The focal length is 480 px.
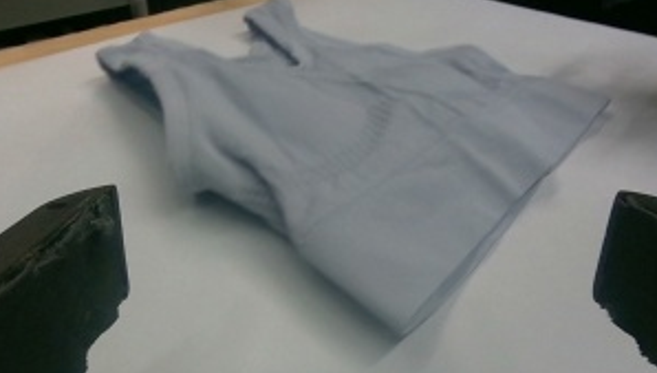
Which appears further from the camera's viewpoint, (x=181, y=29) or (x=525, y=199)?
(x=181, y=29)

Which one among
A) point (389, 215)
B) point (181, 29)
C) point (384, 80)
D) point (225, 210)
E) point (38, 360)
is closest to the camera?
point (38, 360)

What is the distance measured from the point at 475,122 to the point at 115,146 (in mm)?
227

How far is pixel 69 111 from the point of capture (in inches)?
13.37

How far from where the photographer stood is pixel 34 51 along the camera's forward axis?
0.472 metres

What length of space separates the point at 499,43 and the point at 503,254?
0.332 meters

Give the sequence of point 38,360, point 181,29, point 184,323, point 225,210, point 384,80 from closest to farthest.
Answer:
1. point 38,360
2. point 184,323
3. point 225,210
4. point 384,80
5. point 181,29

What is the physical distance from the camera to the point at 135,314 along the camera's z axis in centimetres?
20.0

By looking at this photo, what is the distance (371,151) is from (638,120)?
246 millimetres

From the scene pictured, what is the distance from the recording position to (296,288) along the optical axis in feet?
0.715

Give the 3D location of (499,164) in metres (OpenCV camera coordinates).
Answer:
(0.098, -0.013, 0.277)

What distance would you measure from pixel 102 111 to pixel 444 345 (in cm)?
28.3

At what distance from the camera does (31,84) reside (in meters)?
0.371

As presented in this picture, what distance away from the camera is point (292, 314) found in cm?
20.6

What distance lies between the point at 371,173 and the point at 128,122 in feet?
0.613

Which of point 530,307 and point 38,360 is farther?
point 530,307

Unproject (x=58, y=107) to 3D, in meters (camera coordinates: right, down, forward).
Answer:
(-0.198, -0.058, 0.345)

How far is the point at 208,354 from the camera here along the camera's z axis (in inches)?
7.37

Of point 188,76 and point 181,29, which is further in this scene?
point 181,29

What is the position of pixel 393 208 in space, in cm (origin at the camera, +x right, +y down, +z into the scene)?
(3.1, 1.1, 23.4)

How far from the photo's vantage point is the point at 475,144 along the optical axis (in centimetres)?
28.1

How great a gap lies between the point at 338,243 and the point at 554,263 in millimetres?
115

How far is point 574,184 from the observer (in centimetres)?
29.9
